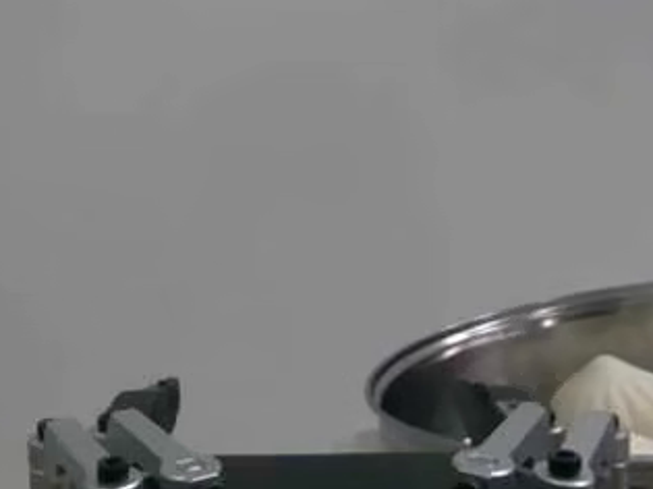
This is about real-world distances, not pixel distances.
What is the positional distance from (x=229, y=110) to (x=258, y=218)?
0.102 meters

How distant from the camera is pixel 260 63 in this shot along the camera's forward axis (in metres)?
0.621

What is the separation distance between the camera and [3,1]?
1.884 ft

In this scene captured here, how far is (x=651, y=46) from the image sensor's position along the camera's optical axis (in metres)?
0.689

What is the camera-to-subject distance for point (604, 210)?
69.0 cm

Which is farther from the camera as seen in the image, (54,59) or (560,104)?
(560,104)

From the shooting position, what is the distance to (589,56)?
0.679 metres

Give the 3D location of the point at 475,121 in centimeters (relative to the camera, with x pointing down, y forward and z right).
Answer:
(-11.9, 66.3, 14.2)

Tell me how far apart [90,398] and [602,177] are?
53.5cm

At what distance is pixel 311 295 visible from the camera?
0.643m

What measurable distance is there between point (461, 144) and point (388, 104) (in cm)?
8.0

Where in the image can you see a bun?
(622, 398)

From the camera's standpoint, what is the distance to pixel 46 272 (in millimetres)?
596

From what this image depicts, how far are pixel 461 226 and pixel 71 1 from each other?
1.362ft

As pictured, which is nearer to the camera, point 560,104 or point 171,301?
point 171,301

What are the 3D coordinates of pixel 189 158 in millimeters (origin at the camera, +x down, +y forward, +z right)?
(-79, 614, -126)

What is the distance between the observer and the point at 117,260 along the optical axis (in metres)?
0.607
